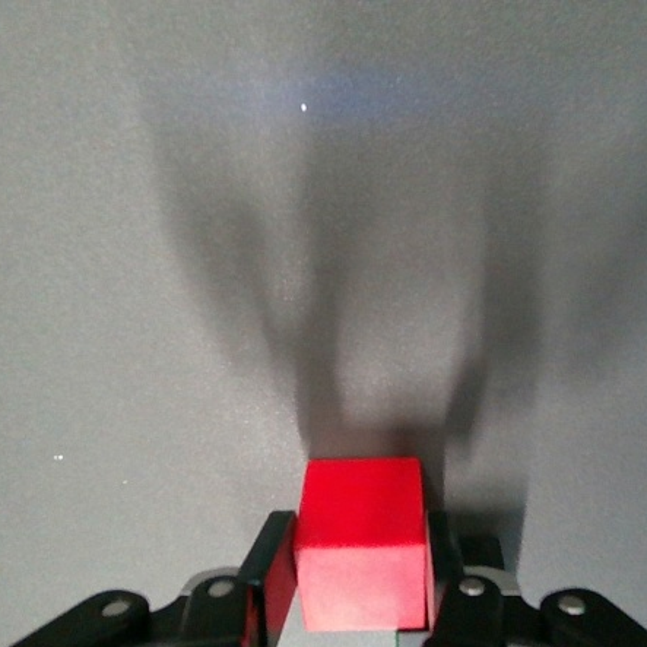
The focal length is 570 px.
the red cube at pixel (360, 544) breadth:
3 cm.
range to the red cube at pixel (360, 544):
15 cm.
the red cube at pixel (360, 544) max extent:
5 cm.
